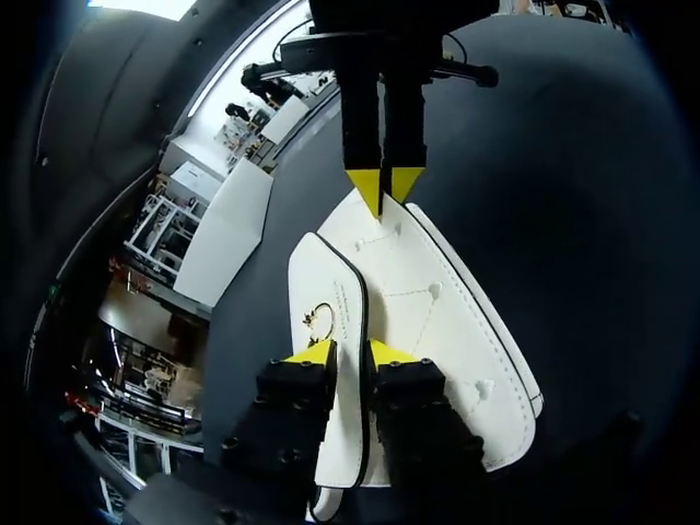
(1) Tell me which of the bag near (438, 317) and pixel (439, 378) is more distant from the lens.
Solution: The bag near (438, 317) is the more distant one.
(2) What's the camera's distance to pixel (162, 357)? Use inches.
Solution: It's roughly 110.7 in from the lens.
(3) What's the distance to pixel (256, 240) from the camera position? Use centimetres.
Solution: The camera is 50.5 cm from pixel (256, 240).
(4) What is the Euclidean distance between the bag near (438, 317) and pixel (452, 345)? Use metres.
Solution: Close to 0.014 m.
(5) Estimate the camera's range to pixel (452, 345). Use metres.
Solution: 0.083 m, roughly.
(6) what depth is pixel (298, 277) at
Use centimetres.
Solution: 19.6 cm from the camera.
